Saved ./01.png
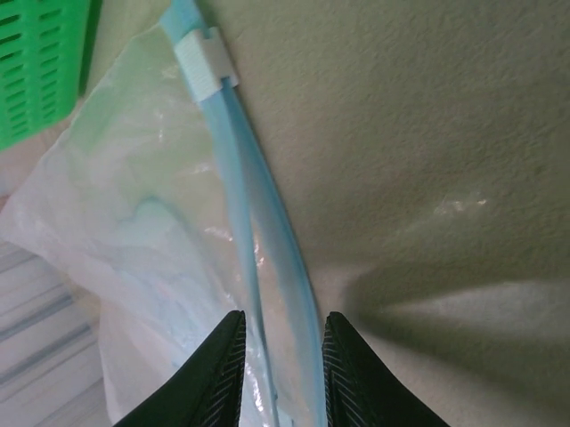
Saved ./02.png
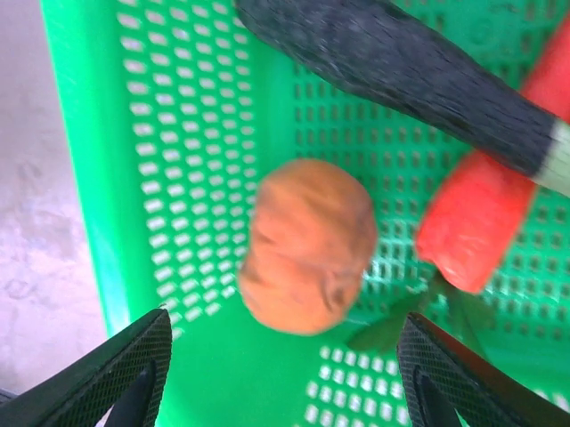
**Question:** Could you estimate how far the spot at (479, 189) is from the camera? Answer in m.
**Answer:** 0.130 m

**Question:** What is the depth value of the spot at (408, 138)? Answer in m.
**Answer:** 0.168 m

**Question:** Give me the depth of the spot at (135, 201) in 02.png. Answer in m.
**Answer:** 0.131 m

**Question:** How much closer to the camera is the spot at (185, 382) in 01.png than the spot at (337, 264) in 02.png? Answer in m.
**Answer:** 0.075 m

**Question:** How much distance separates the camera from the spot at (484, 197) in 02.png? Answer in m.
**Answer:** 0.130 m

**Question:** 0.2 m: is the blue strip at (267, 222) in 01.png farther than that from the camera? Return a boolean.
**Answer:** false

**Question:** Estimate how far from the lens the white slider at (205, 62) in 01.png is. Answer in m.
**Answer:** 0.085 m

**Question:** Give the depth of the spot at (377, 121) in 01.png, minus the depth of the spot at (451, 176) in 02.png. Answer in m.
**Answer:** -0.075 m

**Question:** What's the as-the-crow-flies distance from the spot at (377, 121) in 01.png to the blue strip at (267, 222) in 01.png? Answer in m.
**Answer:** 0.048 m

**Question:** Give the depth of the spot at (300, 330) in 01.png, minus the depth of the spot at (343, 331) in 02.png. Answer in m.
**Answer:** -0.081 m

